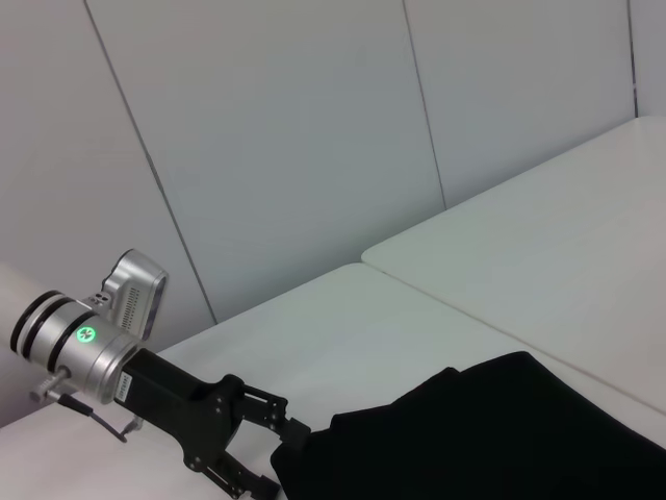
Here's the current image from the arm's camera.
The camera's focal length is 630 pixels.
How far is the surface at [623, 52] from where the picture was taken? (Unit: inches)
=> Around 39.5 inches.
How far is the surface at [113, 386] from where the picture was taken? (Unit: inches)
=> Around 18.3 inches.
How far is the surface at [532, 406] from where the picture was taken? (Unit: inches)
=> Around 19.9 inches.
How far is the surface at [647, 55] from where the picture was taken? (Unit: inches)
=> Around 38.9 inches.
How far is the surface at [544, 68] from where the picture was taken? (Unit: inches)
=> Around 37.8 inches.
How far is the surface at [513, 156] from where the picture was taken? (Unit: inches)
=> Around 39.1 inches.
